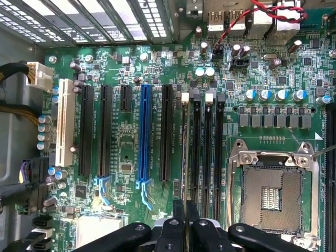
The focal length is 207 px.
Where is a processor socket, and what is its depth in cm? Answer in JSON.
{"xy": [270, 191], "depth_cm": 18.3}
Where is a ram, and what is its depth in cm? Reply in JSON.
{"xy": [185, 158], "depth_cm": 19.4}
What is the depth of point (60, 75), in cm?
21.8
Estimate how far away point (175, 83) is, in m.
0.200
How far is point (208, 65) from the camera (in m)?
0.196
